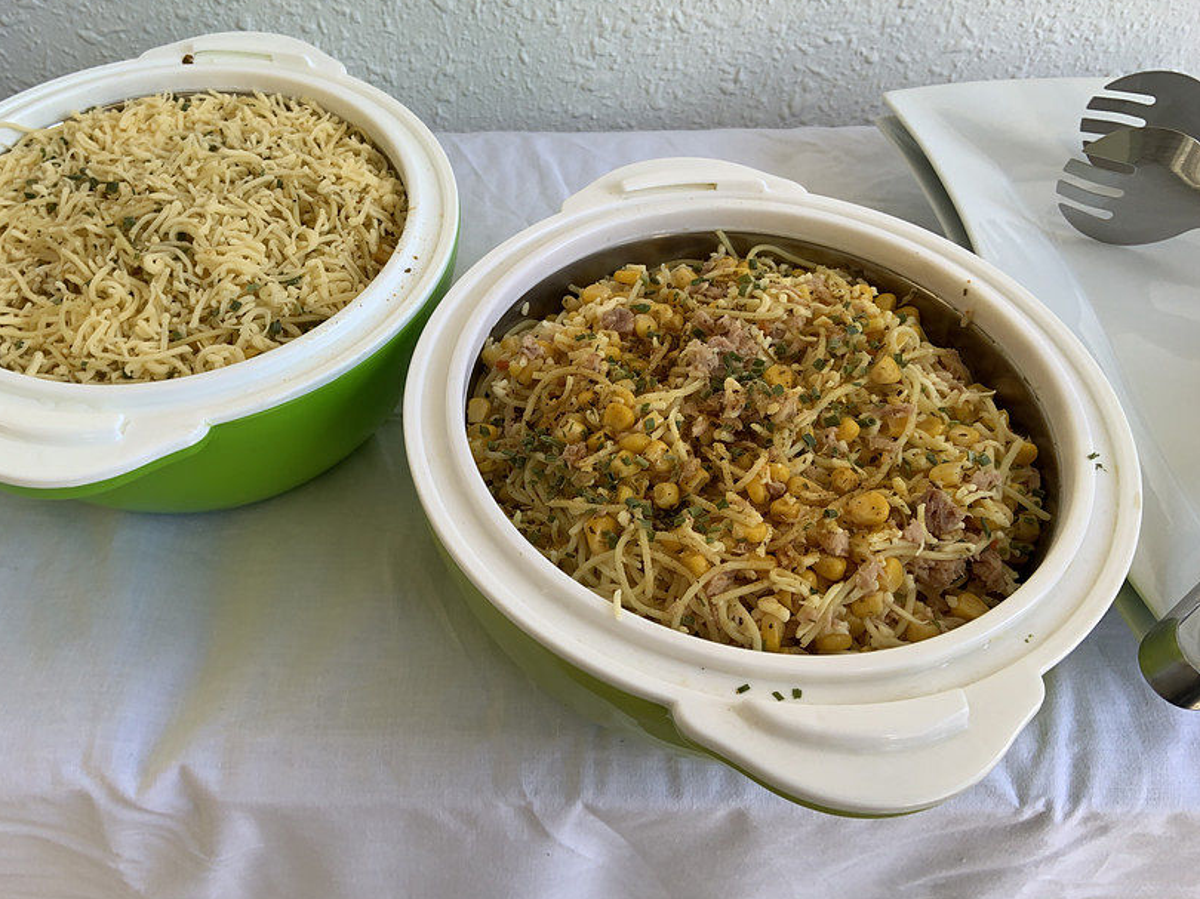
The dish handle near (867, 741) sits thirty-eight centimetres from the camera.
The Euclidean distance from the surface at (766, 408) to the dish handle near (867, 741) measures fifteen centimetres.
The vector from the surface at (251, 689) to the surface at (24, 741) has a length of ten centimetres.
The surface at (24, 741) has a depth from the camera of forty-nine centimetres.
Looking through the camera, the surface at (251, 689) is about fifty centimetres away.
